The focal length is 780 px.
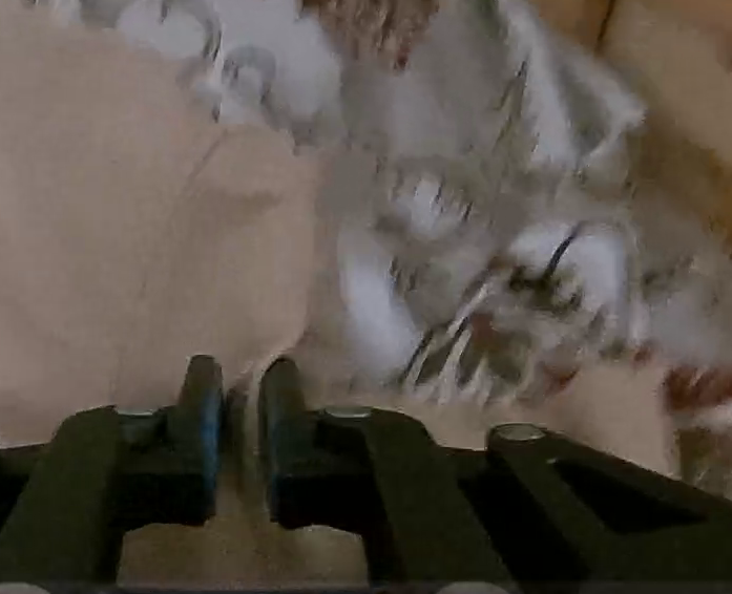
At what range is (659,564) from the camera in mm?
68

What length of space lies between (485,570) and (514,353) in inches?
6.00

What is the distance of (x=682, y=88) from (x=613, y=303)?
220mm

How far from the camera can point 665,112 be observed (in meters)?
0.40

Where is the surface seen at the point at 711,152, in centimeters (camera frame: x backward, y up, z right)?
(-37.1, 6.8, 18.0)

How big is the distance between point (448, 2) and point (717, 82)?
18.3 cm

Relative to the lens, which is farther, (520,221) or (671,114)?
(671,114)

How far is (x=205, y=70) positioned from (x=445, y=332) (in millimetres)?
224

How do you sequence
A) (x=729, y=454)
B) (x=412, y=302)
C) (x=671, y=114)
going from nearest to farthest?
(x=729, y=454) < (x=412, y=302) < (x=671, y=114)

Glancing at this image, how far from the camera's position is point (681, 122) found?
0.39m

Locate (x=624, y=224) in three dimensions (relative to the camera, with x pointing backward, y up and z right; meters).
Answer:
(-0.271, 0.024, 0.094)

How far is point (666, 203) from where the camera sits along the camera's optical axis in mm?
347

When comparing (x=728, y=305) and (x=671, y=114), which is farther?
(x=671, y=114)

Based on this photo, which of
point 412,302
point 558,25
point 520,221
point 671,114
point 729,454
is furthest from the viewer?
point 558,25

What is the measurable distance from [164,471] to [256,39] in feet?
1.17

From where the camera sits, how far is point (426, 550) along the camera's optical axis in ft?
0.23

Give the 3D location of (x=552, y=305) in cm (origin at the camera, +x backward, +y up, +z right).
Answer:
(-22.9, -0.4, 5.6)

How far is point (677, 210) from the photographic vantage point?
348 mm

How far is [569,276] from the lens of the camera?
23.9 centimetres

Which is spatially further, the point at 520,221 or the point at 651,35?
the point at 651,35

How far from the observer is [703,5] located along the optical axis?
0.35 m

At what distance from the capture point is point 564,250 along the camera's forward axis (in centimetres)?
24.9

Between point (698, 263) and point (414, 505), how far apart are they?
10.57 inches
